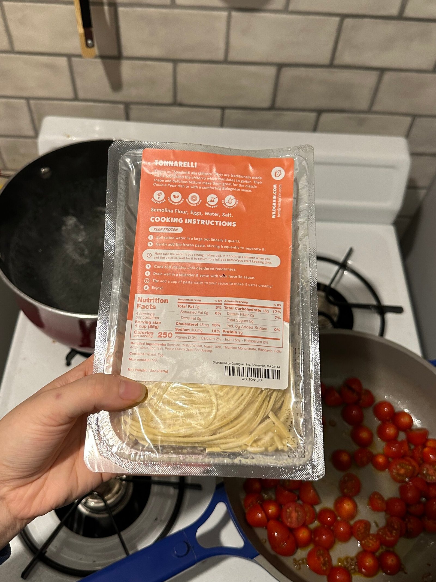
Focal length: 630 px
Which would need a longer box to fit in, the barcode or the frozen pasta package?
The frozen pasta package is physically larger.
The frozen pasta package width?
Maybe 14.6 centimeters.
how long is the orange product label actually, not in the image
close to 15.6 centimeters
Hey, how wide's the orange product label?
Roughly 10.6 centimeters.
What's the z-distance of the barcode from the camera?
Maybe 41.7 centimeters.
